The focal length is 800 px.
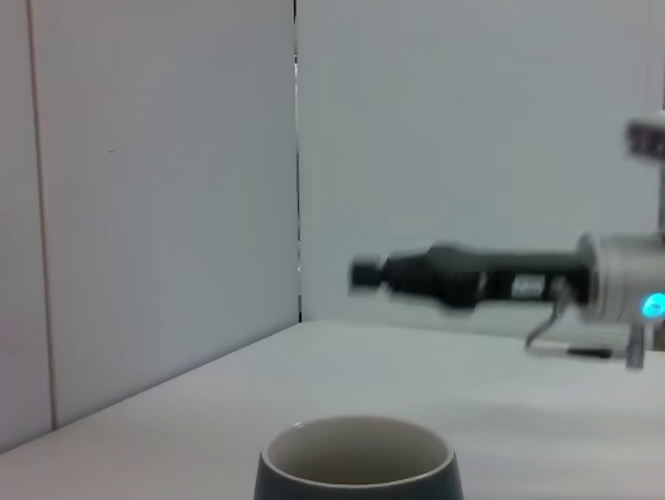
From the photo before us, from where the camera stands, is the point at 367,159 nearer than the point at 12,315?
No

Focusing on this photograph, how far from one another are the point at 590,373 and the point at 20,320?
1.634 feet

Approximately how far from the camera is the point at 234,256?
826 mm

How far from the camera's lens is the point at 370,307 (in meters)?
0.95

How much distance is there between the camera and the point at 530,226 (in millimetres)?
870

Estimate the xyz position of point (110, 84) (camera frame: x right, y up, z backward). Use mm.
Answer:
(-176, 132, -642)

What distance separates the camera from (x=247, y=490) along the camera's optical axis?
0.50 m

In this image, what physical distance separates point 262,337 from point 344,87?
12.08 inches

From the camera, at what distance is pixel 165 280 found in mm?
717

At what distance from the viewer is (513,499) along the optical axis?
486 mm

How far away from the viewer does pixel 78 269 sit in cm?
60.5

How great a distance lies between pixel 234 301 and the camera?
82.8 cm

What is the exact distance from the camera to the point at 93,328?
0.63 m

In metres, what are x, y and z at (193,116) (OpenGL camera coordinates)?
(-0.130, 0.126, -0.752)

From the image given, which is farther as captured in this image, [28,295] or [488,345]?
[488,345]

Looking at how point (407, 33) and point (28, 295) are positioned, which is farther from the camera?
point (407, 33)

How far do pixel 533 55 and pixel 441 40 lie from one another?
0.337ft

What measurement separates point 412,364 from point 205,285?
0.22 metres

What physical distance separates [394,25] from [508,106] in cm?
16.1

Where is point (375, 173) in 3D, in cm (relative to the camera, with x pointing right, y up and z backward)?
(5.1, 8.9, -93.4)

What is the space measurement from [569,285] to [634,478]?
135 mm
